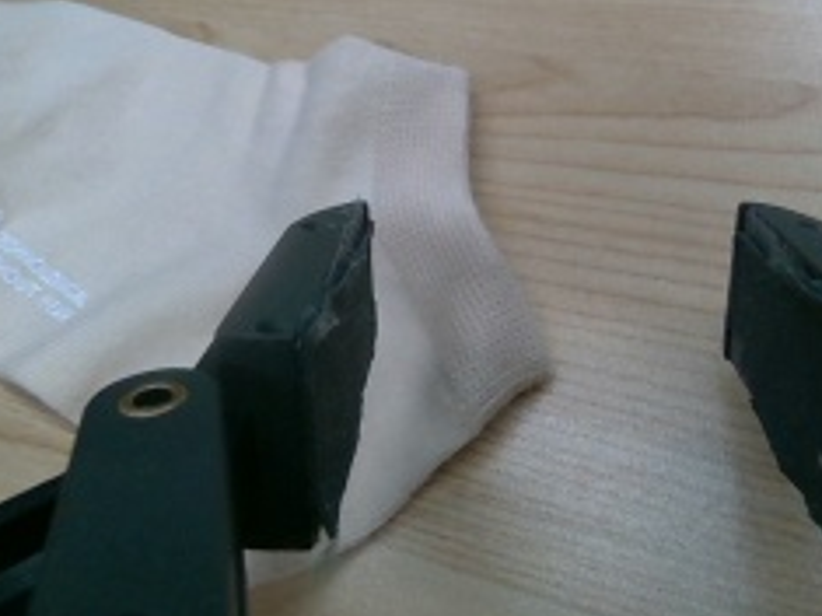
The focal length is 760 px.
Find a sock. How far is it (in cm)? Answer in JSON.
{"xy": [64, 162], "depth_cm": 16.6}
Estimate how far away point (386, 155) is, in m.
0.146
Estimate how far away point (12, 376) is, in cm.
13.7
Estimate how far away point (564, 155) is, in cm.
14.1
